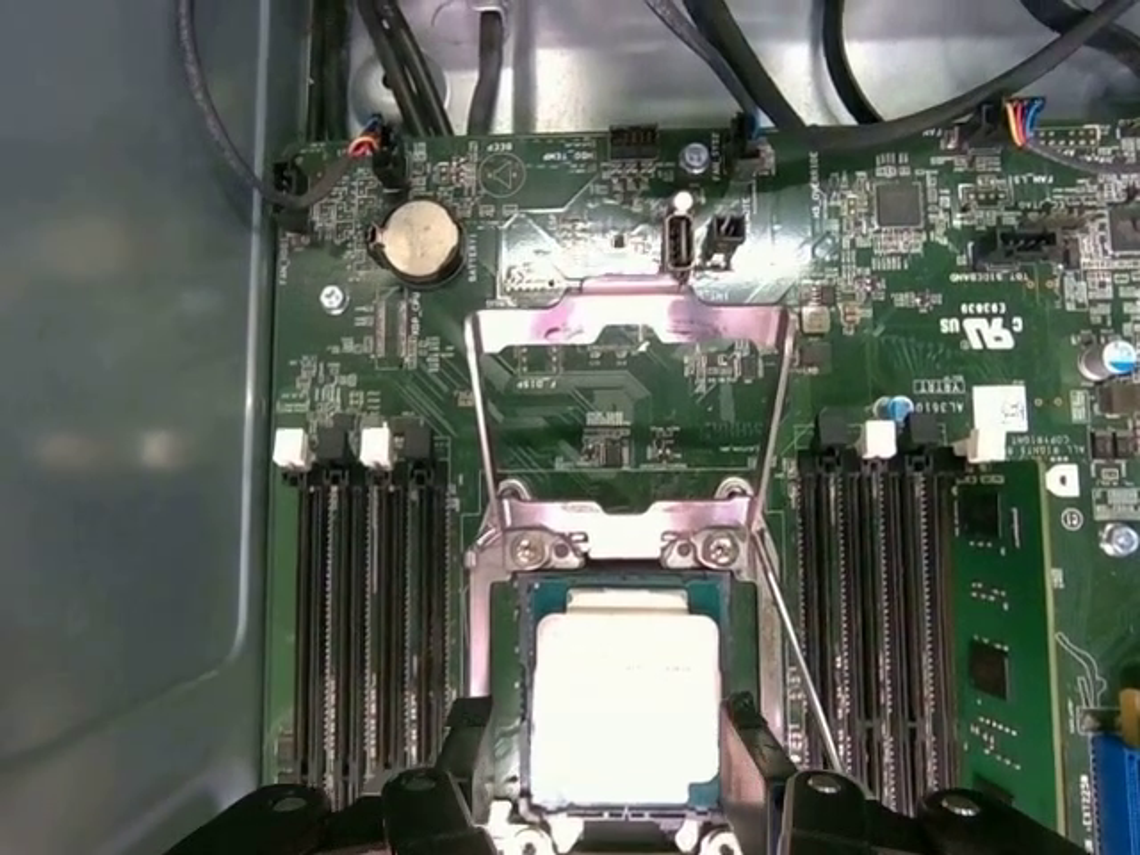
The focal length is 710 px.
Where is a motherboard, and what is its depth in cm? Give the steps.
Location: (615, 373)
Edge pixels: (702, 814), (715, 128)
Size in pixels = sqrt((715 - 702)^2 + (814 - 128)^2) = 686 px
True size: about 17.1 cm
Depth = focal length * true size / size in pixels = 710 * 17.1 / 686 = 17.7 cm
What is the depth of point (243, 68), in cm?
17.4
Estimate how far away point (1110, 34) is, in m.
0.174
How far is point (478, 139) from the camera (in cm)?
18.7
